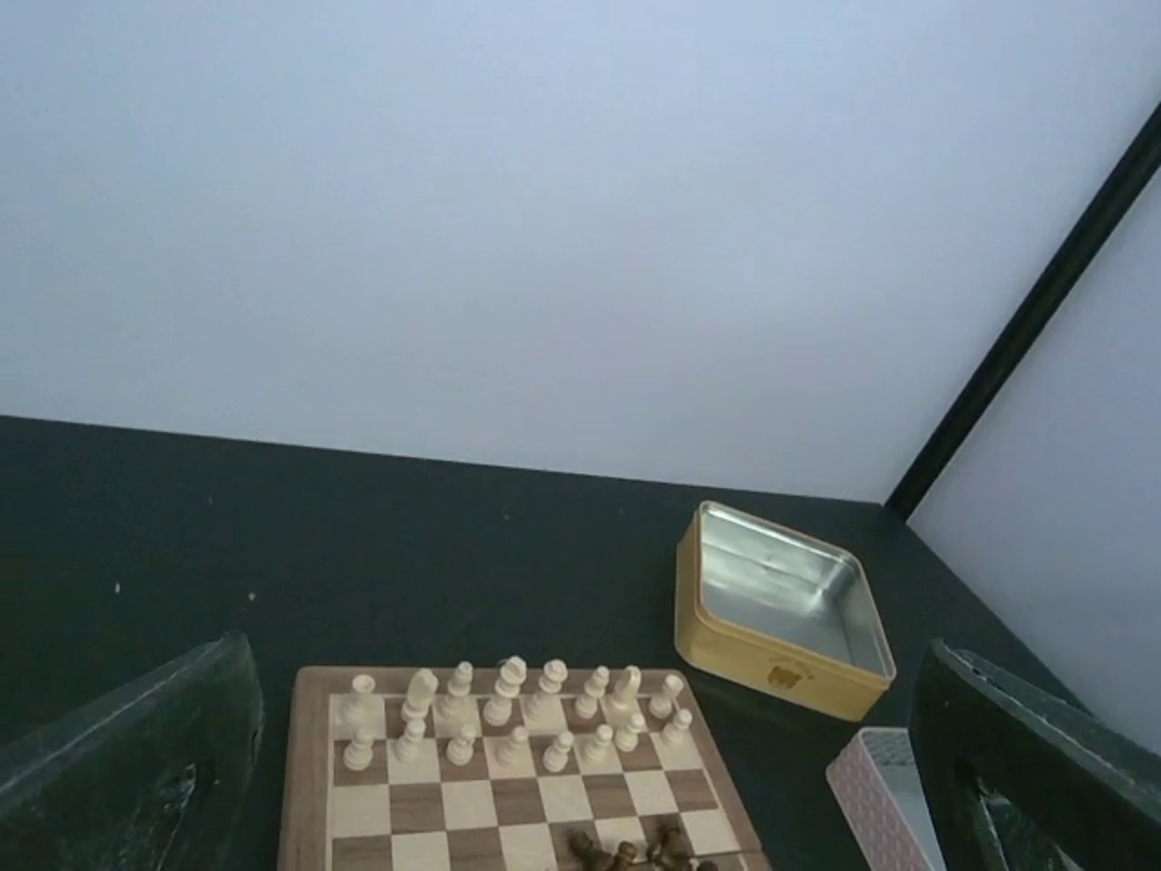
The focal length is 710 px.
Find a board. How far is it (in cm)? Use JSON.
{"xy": [432, 815], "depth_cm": 40.1}
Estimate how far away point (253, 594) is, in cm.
51.6
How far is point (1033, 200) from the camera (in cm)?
81.4
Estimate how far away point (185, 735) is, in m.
0.078
